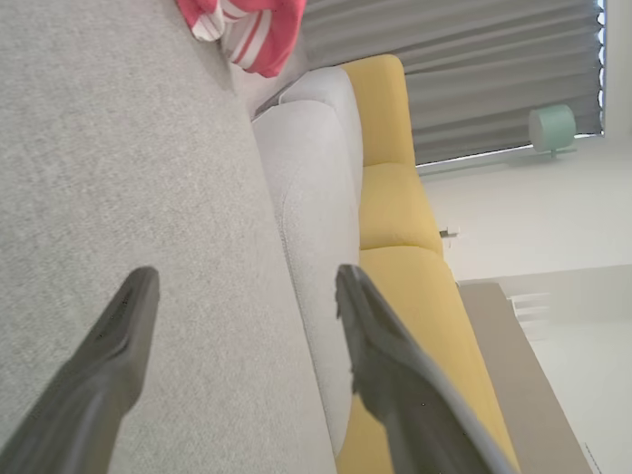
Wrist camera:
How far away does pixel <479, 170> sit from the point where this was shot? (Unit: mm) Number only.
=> 3455
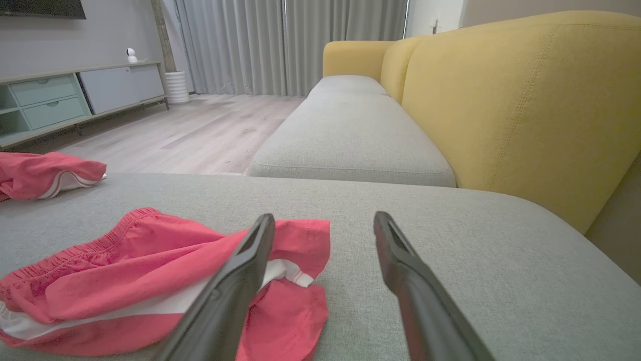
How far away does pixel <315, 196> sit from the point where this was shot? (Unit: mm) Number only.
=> 405
